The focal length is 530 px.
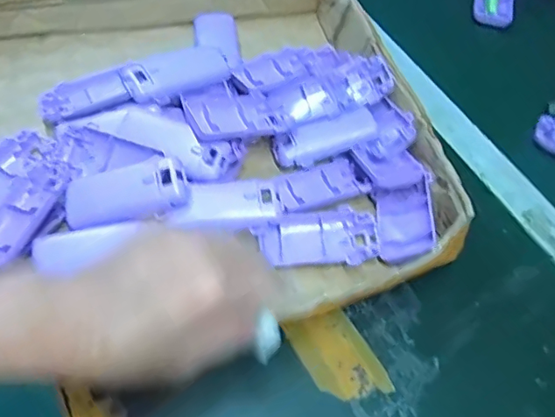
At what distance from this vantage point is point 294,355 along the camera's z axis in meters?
0.39

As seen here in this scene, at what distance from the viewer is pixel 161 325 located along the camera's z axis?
0.24 meters

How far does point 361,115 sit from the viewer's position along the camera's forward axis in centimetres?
47.9

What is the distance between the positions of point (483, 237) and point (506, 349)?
3.77 inches

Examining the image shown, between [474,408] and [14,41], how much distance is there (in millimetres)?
527

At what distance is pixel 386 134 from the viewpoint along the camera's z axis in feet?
1.59

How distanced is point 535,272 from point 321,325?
0.19 meters

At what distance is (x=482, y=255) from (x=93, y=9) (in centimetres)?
44.4

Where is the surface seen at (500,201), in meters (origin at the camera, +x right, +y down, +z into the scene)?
(0.202, -0.006, 0.479)

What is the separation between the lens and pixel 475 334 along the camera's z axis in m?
0.41

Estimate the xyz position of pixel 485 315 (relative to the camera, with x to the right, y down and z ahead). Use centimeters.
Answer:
(16.7, 8.6, 42.5)

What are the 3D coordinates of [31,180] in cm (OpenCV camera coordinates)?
(-19.5, -2.3, 42.0)

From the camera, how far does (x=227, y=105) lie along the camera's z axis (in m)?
0.46

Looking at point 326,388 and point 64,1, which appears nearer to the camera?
point 326,388

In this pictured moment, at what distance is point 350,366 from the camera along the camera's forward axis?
1.272 feet

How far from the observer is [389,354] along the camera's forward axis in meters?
0.40

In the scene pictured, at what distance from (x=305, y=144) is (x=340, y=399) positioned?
0.22m

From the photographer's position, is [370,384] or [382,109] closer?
[370,384]

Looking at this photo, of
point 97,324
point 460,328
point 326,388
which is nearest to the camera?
point 97,324

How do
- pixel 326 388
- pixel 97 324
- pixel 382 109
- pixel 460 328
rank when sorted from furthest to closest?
1. pixel 382 109
2. pixel 460 328
3. pixel 326 388
4. pixel 97 324

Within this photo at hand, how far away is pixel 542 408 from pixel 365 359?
0.13m

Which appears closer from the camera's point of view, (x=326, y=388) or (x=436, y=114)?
(x=326, y=388)

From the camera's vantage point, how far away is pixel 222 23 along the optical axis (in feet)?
1.82
